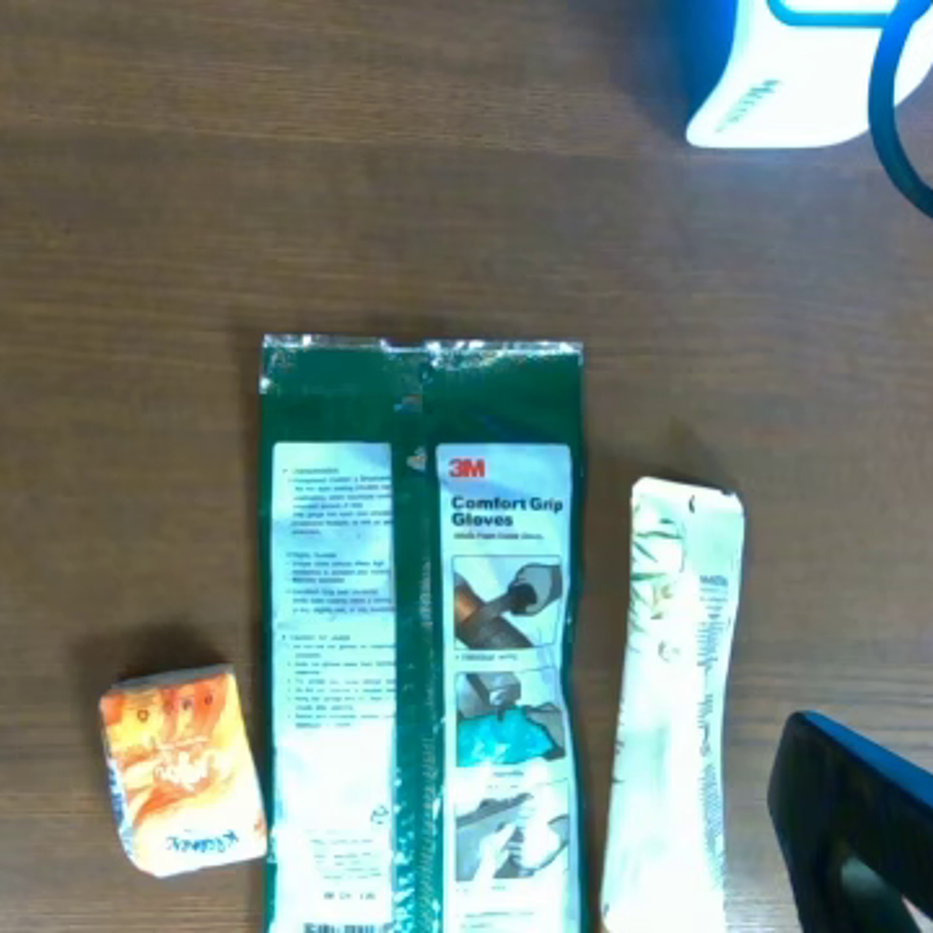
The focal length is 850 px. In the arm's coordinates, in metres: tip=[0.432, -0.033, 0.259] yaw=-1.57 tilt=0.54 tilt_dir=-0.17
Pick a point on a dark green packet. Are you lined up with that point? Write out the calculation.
Dark green packet: pixel (421, 436)
Where the gripper would land: (296, 597)
Gap right in the picture ≈ 0.052 m
Gap up in the picture ≈ 0.069 m
Picture right, in the arm's axes = (cos(yaw), sin(yaw)) = (cos(-1.57), sin(-1.57)) = (0.001, -1.000)
Picture up, in the arm's axes = (-sin(yaw), cos(yaw)) = (1.000, 0.001)
Move = gap right × picture right + gap up × picture up = 0.052 × (0.001, -1.000) + 0.069 × (1.000, 0.001) = (0.069, -0.052) m
New position = tip + move = (0.432, -0.033) + (0.069, -0.052) = (0.501, -0.085) m
Length of the move = √(0.069² + (-0.052)²) = 0.086 m
Lined up (within 0.02 m)? 0.086 ≥ 0.02, so no
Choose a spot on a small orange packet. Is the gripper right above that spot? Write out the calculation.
Small orange packet: pixel (185, 786)
Where the gripper would land: (296, 597)
Gap right in the picture ≈ -0.042 m
Gap up in the picture ≈ -0.072 m
Picture right, in the arm's axes = (cos(yaw), sin(yaw)) = (cos(-1.57), sin(-1.57)) = (0.001, -1.000)
Picture up, in the arm's axes = (-sin(yaw), cos(yaw)) = (1.000, 0.001)
Move = gap right × picture right + gap up × picture up = -0.042 × (0.001, -1.000) + (-0.072) × (1.000, 0.001) = (-0.072, 0.042) m
New position = tip + move = (0.432, -0.033) + (-0.072, 0.042) = (0.360, 0.009) m
Length of the move = √((-0.072)² + 0.042²) = 0.083 m
Lined up (within 0.02 m)? 0.083 ≥ 0.02, so no
